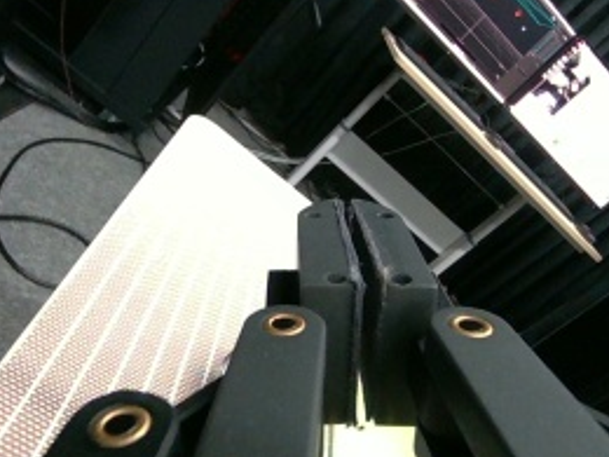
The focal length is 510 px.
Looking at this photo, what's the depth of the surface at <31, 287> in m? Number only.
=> 1.05
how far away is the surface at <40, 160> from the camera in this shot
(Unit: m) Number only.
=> 1.31
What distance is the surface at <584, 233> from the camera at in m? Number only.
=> 1.83
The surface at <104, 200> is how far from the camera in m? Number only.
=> 1.38
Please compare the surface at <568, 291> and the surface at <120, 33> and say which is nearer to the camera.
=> surface at <120, 33>
